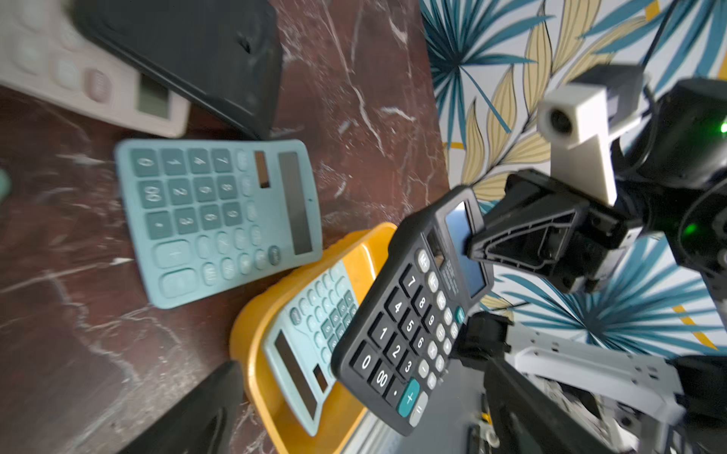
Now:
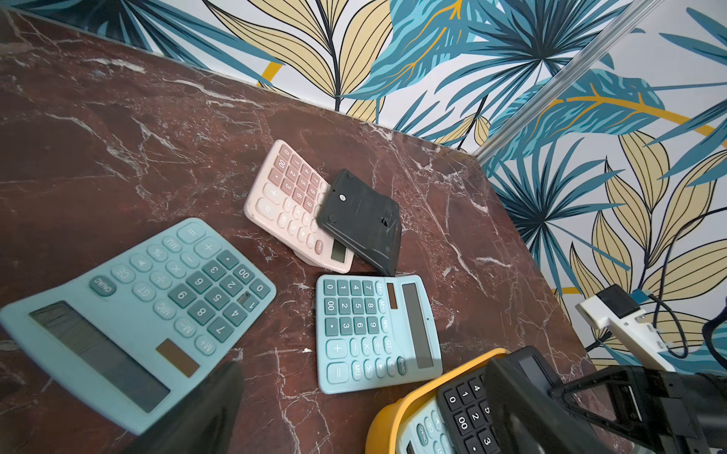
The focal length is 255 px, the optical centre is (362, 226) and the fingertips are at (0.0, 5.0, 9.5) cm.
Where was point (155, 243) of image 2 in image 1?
out of view
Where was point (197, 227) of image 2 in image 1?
out of view
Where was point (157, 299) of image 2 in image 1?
out of view
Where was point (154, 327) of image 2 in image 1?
out of view
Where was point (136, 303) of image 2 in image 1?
out of view
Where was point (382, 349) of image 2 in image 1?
[248, 242]
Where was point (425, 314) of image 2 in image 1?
[307, 194]
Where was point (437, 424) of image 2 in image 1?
[313, 300]
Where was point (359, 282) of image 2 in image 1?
[206, 152]
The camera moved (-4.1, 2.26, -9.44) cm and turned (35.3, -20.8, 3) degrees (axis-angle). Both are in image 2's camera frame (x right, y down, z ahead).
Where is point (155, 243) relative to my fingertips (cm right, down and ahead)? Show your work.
Match in image 1: out of view, so can't triangulate
Depth by eye ≈ 23.6 cm
Right of the camera = (x - centre x) · depth / focal length = (155 - 362) · 23.6 / 255 = -19.2 cm
Down from the camera = (y - centre y) · depth / focal length = (243 - 226) · 23.6 / 255 = 1.6 cm
Offset = (right, down, depth) - fingertips = (-19.2, 1.6, 23.6) - (0.0, 5.0, 9.5) = (-19.2, -3.4, 14.1) cm
Would the fingertips close on that exact spot? no
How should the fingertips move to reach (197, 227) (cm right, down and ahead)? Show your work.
Match in image 1: out of view, so can't triangulate
Depth by eye ≈ 26.4 cm
Right of the camera ≈ -17.2 cm
Down from the camera ≈ 0.2 cm
Offset = (right, down, depth) - fingertips = (-17.2, 0.2, 26.4) - (0.0, 5.0, 9.5) = (-17.2, -4.8, 16.9) cm
Would the fingertips close on that exact spot? no
